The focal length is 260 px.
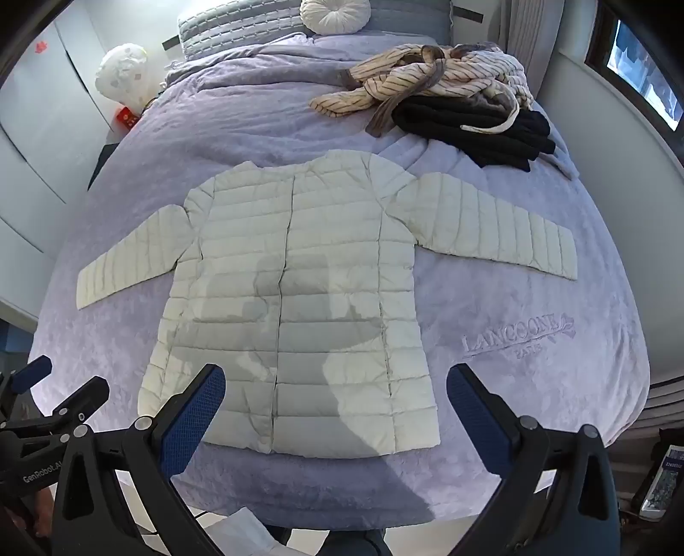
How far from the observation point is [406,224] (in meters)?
0.405

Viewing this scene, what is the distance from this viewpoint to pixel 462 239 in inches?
15.20

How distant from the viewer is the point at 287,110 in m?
0.657

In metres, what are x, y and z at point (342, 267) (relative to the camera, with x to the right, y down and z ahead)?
(0.010, -0.035, 0.383)

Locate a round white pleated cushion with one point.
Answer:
[336,15]

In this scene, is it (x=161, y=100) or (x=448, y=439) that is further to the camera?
(x=161, y=100)

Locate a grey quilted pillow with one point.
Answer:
[240,30]

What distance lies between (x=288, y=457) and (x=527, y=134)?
84.2 centimetres

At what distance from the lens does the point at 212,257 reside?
421 mm

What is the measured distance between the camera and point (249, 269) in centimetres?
40.0

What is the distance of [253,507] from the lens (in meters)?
0.261

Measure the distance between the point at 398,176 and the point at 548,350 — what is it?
0.405 metres

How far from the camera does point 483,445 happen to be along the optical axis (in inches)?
2.76

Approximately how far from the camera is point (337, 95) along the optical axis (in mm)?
575

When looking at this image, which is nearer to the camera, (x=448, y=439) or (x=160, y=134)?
(x=448, y=439)

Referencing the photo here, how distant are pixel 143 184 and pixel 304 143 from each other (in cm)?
50.0

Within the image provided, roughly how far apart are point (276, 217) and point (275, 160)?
0.195 meters

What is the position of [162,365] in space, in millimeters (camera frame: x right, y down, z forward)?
(-267, 114, 331)

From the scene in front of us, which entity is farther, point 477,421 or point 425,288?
point 425,288
